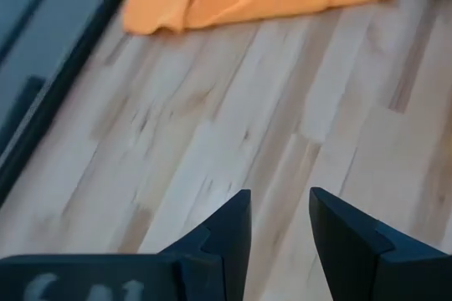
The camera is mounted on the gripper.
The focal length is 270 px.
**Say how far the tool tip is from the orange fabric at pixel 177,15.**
39.9 centimeters

